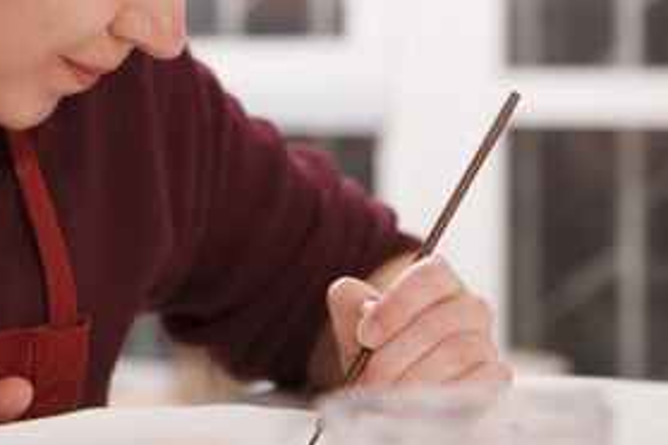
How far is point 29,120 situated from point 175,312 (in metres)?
0.41

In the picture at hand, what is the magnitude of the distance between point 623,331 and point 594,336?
2.2 inches

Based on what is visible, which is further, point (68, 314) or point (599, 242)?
point (599, 242)

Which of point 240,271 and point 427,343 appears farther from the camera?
point 240,271

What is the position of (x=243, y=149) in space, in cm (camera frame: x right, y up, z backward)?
(-8, 7, -143)

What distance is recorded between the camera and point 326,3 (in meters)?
3.24

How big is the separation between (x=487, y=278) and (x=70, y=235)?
6.39 ft

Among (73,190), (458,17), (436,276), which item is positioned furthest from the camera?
(458,17)

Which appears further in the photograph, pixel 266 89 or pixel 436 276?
pixel 266 89

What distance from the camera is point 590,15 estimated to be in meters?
3.08

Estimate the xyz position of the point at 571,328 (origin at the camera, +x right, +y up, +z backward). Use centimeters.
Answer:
(46, -20, -318)

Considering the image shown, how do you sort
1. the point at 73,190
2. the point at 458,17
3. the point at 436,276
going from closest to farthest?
the point at 436,276, the point at 73,190, the point at 458,17

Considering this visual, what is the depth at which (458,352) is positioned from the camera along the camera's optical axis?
3.54 ft

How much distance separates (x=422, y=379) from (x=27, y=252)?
1.10 ft

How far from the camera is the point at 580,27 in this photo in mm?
3087

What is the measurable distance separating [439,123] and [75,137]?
6.15ft

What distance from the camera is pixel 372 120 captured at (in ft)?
10.4

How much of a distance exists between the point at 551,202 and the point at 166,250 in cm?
190

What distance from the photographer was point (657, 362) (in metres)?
3.15

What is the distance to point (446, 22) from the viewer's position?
3090 mm

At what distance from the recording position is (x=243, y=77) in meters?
3.26

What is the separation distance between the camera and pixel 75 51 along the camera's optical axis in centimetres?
108

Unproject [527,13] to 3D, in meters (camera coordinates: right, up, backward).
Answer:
(0.37, 0.41, -3.11)
